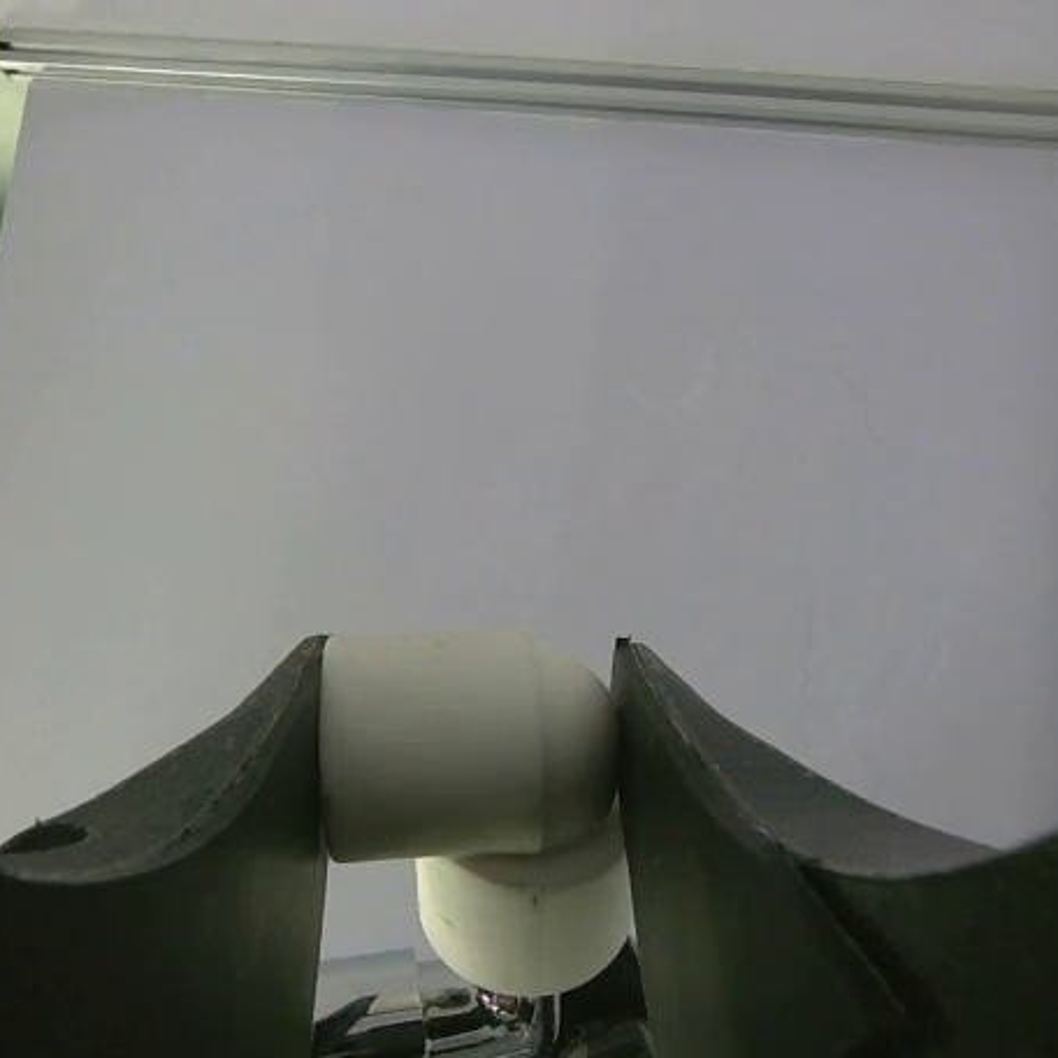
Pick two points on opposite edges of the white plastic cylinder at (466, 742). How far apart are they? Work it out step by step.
Real span ≈ 3.3 cm
Edges: (464, 633), (470, 855)
Apparent span = √((470 − 464)² + (855 − 633)²) = 222 px
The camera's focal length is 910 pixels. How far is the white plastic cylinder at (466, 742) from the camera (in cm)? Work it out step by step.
Depth = focal length × real span ÷ apparent span = 910 × 3.3 ÷ 222 = 13.5 cm
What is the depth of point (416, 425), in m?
0.734
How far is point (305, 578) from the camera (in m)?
0.734
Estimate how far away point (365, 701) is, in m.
0.126
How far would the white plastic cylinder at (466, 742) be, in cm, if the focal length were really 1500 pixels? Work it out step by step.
Depth = focal length × real span ÷ apparent span = 1500 × 3.3 ÷ 222 = 22.3 cm
